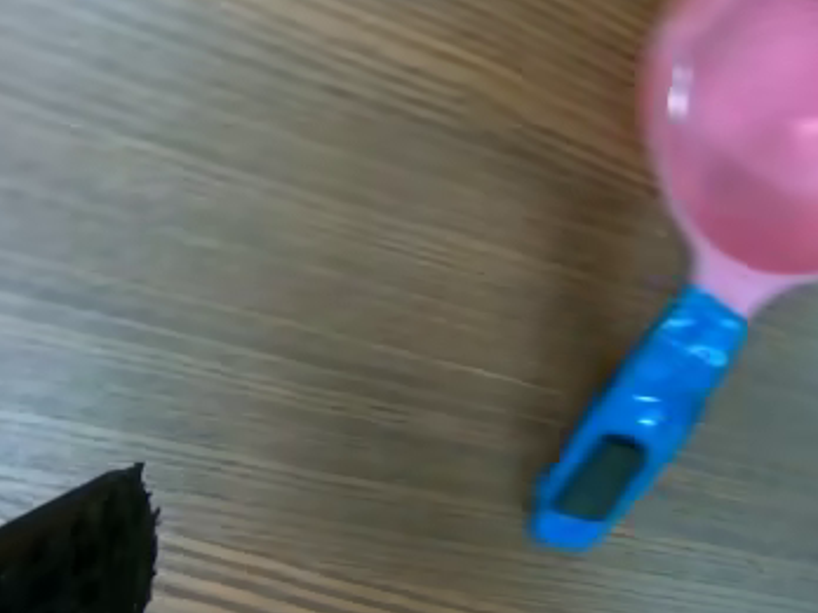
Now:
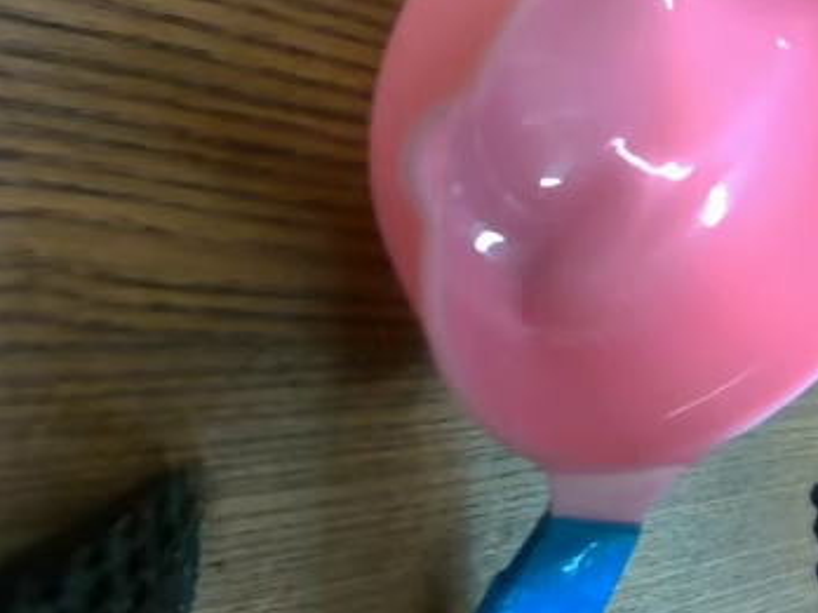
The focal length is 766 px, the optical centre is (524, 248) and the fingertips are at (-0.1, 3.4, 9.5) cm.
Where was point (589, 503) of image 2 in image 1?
[724, 286]
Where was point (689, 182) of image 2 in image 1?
out of view
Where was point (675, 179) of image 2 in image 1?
[812, 130]
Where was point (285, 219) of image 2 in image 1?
[588, 103]
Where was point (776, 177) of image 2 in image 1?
out of view
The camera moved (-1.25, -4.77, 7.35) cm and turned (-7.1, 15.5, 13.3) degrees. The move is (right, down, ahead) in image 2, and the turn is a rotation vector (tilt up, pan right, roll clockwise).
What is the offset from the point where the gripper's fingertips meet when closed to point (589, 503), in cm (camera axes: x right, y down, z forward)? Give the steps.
In image 1: (724, 286)
Lens distortion: small
With the camera's turn undone = (724, 286) rotated by (7.1, -15.5, -13.3) degrees = (507, 169)
Parallax in y = 169 - 503 = -334 px
Pixels from centre = 169 - 248 = -79 px
Depth = (focal length * move down - pixels from centre * move ahead) / parallax = (766 * (-4.77) - (-79) * 7.35) / (-334) = (-3653.82 - (-580.65)) / (-334) = -3073.17 / (-334) = 9.2 cm
Right of the camera = (x - centre x) * depth / focal length = (589 - 524) * 9.2 / 766 = 0.8 cm
Down from the camera = (y - centre y) * depth / focal length = (503 - 248) * 9.2 / 766 = 3.1 cm
From the fingertips = (right, down, depth) - fingertips = (0.8, 3.1, 9.2) - (-0.1, 3.4, 9.5) = (0.9, -0.3, -0.3) cm
Between the fingers? yes
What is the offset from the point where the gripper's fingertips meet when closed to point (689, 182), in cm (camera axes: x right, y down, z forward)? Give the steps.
In image 1: out of view, so can't triangulate
Depth ≈ 10.7 cm
Right of the camera = (x - centre x) * depth / focal length = (689 - 524) * 10.7 / 766 = 2.3 cm
Down from the camera = (y - centre y) * depth / focal length = (182 - 248) * 10.7 / 766 = -0.9 cm
From the fingertips = (right, down, depth) - fingertips = (2.3, -0.9, 10.7) - (-0.1, 3.4, 9.5) = (2.4, -4.3, 1.2) cm
Between the fingers? no
